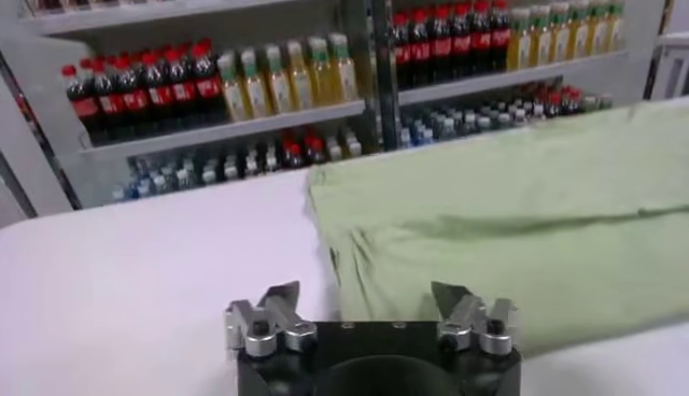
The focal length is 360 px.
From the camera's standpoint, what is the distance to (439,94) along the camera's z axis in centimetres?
119.7

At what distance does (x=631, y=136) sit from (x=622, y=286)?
312mm

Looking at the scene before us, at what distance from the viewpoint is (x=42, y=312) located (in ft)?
0.950

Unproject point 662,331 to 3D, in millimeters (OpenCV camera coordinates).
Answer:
(184, 74, 204)

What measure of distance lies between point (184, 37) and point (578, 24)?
137.5 cm

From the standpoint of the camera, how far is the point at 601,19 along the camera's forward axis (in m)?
1.213

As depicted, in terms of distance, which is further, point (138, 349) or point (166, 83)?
point (166, 83)

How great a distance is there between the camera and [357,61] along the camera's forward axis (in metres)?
1.125

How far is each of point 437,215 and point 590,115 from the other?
14.29 inches

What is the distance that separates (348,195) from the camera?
1.319ft

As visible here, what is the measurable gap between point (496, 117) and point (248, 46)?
96.0 centimetres

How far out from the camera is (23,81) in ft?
3.366

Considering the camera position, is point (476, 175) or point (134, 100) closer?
point (476, 175)

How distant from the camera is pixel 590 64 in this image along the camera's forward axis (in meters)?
1.245

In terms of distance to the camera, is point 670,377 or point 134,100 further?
point 134,100

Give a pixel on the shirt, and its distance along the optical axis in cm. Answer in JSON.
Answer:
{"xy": [517, 216], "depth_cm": 32.1}

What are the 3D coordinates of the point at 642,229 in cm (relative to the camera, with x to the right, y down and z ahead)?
(24.3, 2.1, 28.7)

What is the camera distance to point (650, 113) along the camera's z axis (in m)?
0.506
